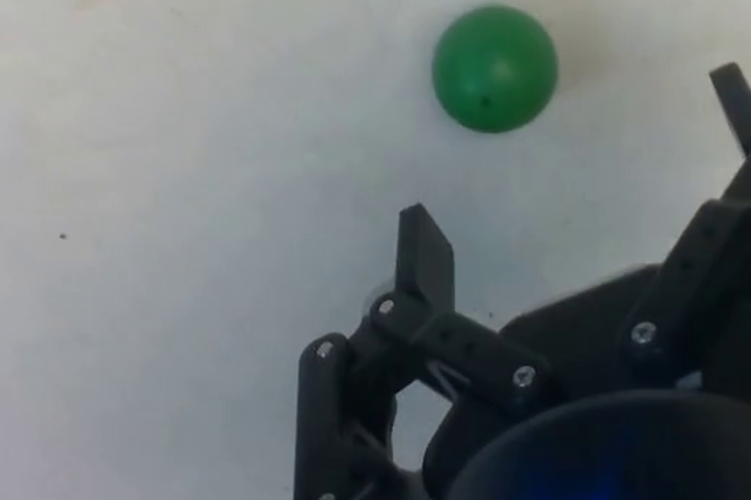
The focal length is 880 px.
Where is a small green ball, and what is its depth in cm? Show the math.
Pixel: (494, 68)
Edge pixels: (495, 5), (495, 132)
Span in pixels = 132 - 5 = 127 px
Real span ~ 4.1 cm
Distance from the camera = focal length * real span / span in pixels = 880 * 4.1 / 127 = 28.4 cm
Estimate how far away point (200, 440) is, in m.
0.46
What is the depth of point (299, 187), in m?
0.36
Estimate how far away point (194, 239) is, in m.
0.38
